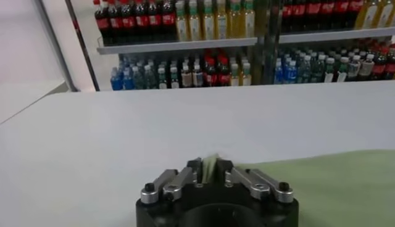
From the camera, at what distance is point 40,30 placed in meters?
1.596

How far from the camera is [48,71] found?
1777 mm

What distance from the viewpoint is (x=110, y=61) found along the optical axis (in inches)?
46.66

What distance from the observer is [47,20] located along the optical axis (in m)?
1.590

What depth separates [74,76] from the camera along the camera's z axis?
6.251ft

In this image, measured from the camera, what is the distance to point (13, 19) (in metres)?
1.512

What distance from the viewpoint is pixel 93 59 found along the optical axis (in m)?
1.158

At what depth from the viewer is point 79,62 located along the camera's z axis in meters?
1.825
